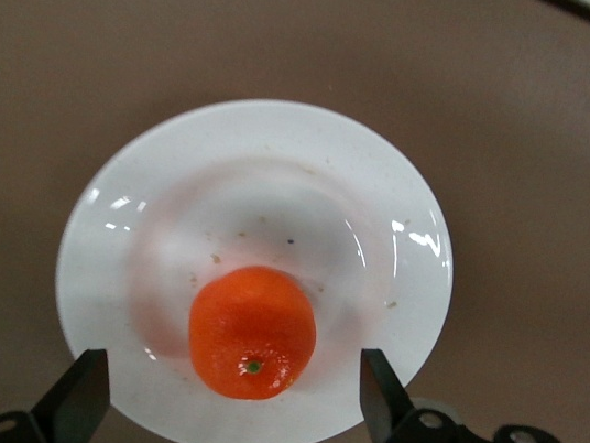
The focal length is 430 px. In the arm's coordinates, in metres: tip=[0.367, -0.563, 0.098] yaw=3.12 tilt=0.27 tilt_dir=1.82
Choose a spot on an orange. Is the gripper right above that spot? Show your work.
Orange: pixel (252, 321)
Where the gripper would land: (232, 240)
Gap right in the picture ≈ 0.008 m
Gap up in the picture ≈ -0.021 m
Picture right, in the arm's axes = (cos(yaw), sin(yaw)) = (cos(3.12), sin(3.12)) = (-1.000, 0.022)
Picture up, in the arm's axes = (-sin(yaw), cos(yaw)) = (-0.022, -1.000)
Move = gap right × picture right + gap up × picture up = 0.008 × (-1.000, 0.022) + (-0.021) × (-0.022, -1.000) = (-0.008, 0.021) m
Target = tip + move = (0.367, -0.563) + (-0.008, 0.021) = (0.359, -0.542) m
Distance to move = √((-0.008)² + 0.021²) = 0.022 m
Lined up (within 0.02 m)? 0.022 ≥ 0.02, so no
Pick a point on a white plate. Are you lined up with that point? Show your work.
White plate: pixel (286, 186)
Where the gripper would land: (232, 240)
Gap right in the picture ≈ 0.033 m
Gap up in the picture ≈ 0.034 m
Picture right, in the arm's axes = (cos(yaw), sin(yaw)) = (cos(3.12), sin(3.12)) = (-1.000, 0.022)
Picture up, in the arm's axes = (-sin(yaw), cos(yaw)) = (-0.022, -1.000)
Move = gap right × picture right + gap up × picture up = 0.033 × (-1.000, 0.022) + 0.034 × (-0.022, -1.000) = (-0.034, -0.033) m
Target = tip + move = (0.367, -0.563) + (-0.034, -0.033) = (0.333, -0.596) m
Distance to move = √((-0.034)² + (-0.033)²) = 0.047 m
Lined up (within 0.02 m)? 0.047 ≥ 0.02, so no
